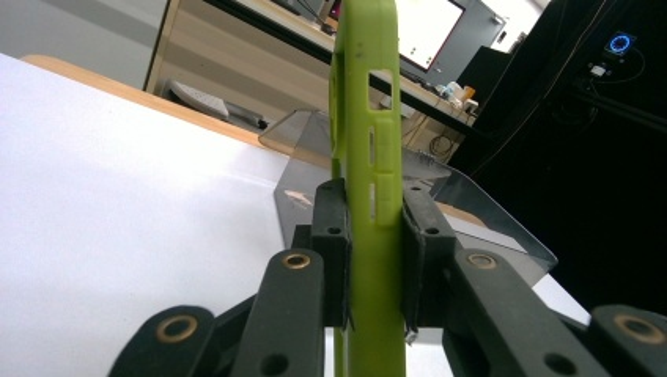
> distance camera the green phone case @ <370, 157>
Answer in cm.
It's roughly 9 cm from the lens.
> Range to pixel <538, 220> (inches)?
Around 58 in.
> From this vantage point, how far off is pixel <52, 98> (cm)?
It's roughly 31 cm from the lens.
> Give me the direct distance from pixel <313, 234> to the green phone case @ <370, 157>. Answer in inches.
About 1 in.
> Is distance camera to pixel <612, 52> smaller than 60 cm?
Nope
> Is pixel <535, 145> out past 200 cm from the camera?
Nope
